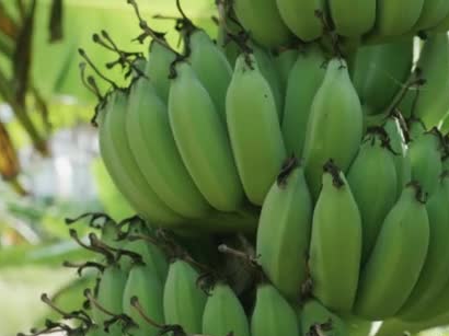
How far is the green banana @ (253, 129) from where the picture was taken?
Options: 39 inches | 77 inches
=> 39 inches
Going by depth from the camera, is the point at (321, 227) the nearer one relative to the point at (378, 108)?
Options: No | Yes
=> Yes
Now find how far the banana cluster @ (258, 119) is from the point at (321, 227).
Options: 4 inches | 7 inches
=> 4 inches
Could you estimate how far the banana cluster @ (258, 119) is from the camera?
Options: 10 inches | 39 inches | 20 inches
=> 39 inches
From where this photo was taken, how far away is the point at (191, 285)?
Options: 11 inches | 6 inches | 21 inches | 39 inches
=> 39 inches
